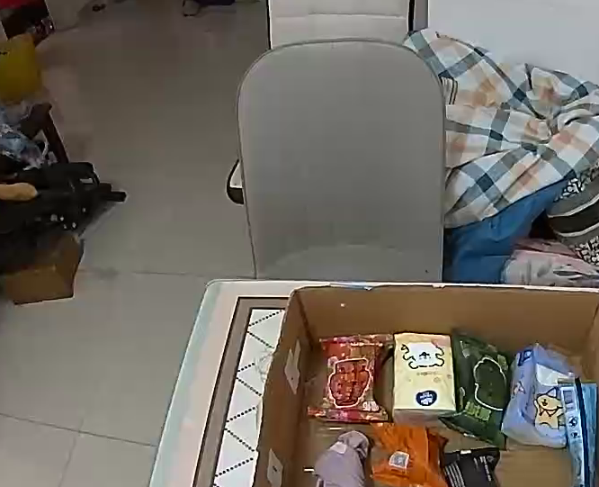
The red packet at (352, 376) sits 57 cm from the camera.
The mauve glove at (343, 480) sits 47 cm from the camera.
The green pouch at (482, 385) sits 51 cm from the camera.
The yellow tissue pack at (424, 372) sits 54 cm from the camera.
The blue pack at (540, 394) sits 51 cm from the camera.
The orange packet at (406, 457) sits 47 cm from the camera.
